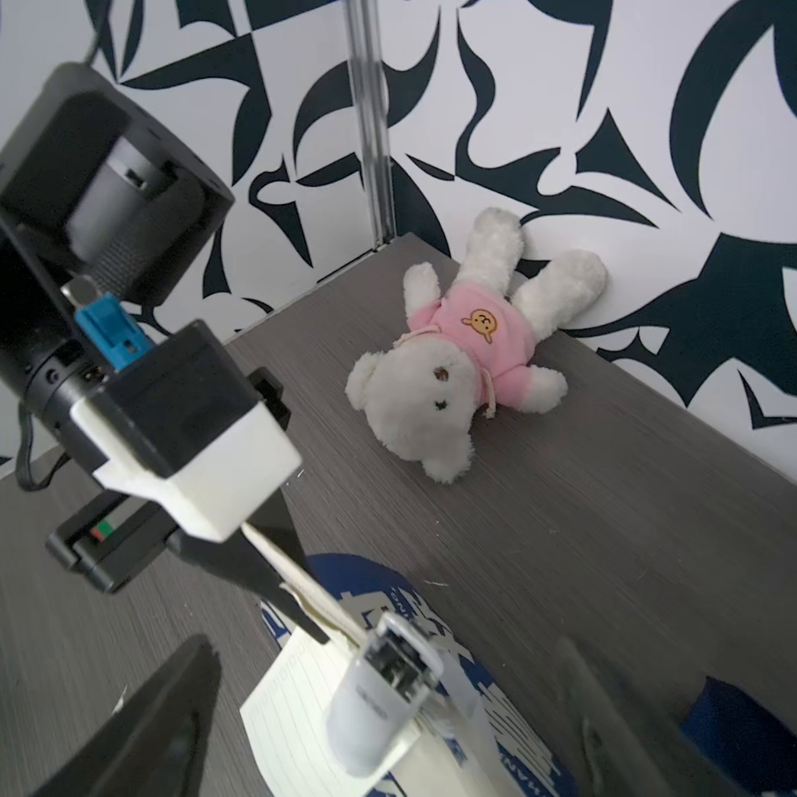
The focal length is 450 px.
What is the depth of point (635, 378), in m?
0.538
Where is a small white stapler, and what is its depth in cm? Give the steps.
Position in the image: (381, 691)
Edges: (344, 673), (412, 721)
Size in pixels = sqrt((412 - 344)**2 + (721 - 673)**2) = 83 px
Real size ~ 2.4 cm
Depth = focal length * real size / size in pixels = 450 * 2.4 / 83 = 13.0 cm
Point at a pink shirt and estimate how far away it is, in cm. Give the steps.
Position in the image: (499, 349)
Edges: (440, 299), (530, 375)
Size in pixels = sqrt((530 - 440)**2 + (375 - 299)**2) = 118 px
Real size ~ 12.6 cm
Depth = focal length * real size / size in pixels = 450 * 12.6 / 118 = 48.1 cm
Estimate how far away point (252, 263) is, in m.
0.690
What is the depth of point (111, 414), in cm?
10.1
